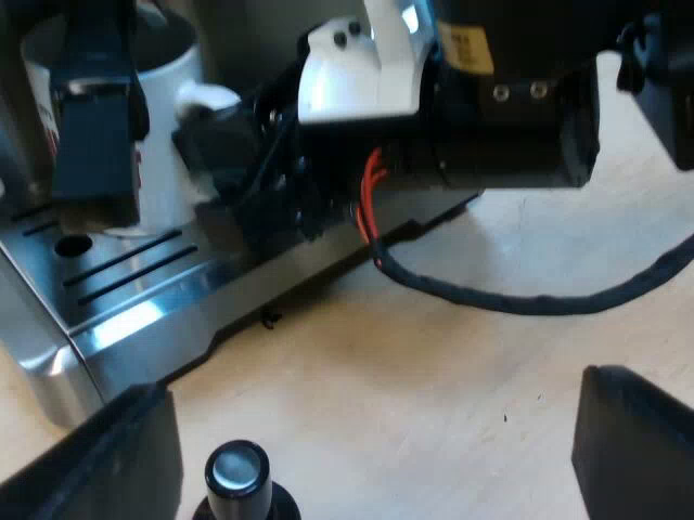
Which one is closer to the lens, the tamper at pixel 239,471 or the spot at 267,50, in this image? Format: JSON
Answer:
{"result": "tamper at pixel 239,471"}
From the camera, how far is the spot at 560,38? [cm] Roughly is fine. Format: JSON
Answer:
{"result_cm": 19}
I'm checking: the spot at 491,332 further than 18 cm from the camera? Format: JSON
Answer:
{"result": true}
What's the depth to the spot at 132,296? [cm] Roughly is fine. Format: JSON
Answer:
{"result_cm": 32}
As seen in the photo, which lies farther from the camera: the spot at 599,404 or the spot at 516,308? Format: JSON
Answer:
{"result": "spot at 516,308"}
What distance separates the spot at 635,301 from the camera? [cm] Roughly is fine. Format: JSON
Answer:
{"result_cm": 43}
